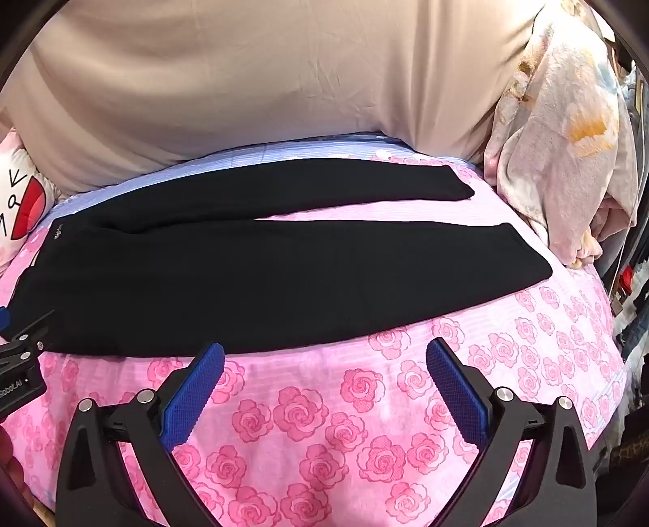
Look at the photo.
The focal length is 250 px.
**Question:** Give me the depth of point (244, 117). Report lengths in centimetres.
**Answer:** 39.8cm

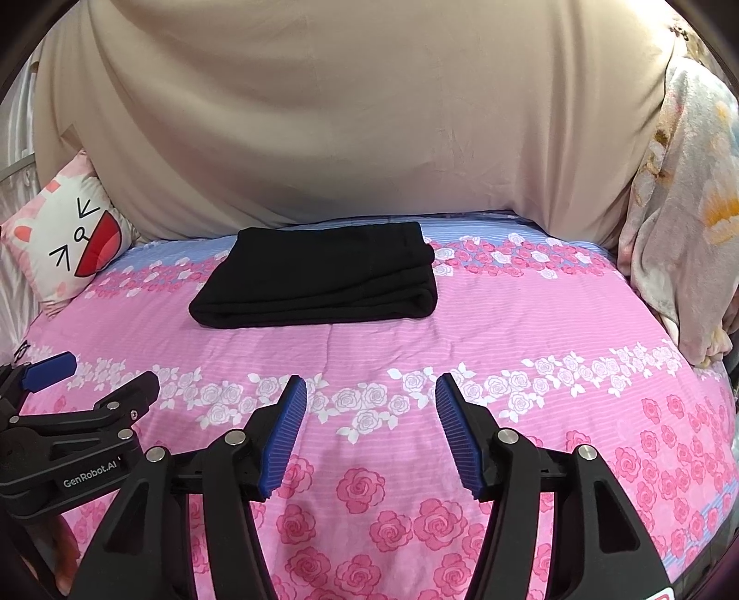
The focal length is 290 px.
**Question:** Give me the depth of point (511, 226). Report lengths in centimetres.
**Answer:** 54.1cm

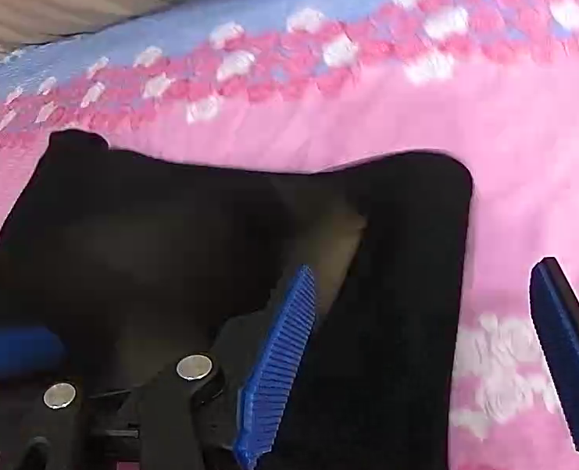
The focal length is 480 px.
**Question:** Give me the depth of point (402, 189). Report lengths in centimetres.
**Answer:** 26.3cm

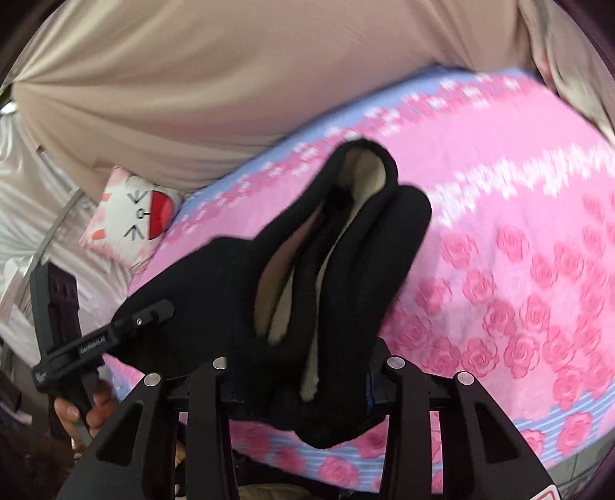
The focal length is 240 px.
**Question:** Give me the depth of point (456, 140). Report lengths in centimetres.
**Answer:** 27.8cm

